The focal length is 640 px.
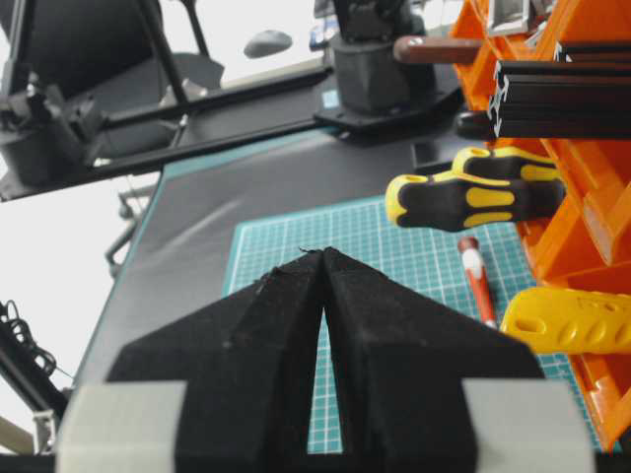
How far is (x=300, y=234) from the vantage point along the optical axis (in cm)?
64.6

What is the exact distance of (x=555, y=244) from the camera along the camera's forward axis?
11.56 inches

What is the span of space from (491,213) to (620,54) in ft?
0.388

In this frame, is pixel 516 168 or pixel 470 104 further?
pixel 470 104

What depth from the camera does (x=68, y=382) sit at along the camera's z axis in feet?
1.872

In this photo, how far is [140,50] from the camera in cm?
185.1

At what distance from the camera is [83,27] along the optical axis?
5.676 ft

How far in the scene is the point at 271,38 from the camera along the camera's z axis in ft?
3.893

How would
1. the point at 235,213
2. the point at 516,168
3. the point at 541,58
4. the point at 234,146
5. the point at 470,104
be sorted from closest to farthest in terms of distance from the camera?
the point at 541,58 → the point at 516,168 → the point at 470,104 → the point at 235,213 → the point at 234,146

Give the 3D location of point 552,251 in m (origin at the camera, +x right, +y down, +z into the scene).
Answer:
(0.111, 0.003, 0.295)

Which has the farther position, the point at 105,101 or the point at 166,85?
the point at 105,101

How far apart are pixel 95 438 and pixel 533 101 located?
17.8cm

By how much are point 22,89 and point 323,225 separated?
44.0 cm

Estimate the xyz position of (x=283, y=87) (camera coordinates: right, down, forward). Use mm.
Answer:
(-42, -229, 927)

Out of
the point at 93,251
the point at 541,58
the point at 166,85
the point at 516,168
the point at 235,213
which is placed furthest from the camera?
the point at 93,251

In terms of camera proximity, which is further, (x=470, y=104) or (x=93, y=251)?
(x=93, y=251)

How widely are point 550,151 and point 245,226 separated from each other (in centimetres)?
47.8

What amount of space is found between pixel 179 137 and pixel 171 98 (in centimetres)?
10.1

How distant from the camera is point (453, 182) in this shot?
1.053 ft

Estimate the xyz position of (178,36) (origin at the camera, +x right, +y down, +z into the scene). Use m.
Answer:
(-0.397, -0.622, 1.907)

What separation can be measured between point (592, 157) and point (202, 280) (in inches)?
18.61

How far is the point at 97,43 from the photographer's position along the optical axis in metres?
1.779

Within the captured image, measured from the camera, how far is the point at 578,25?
0.227 m
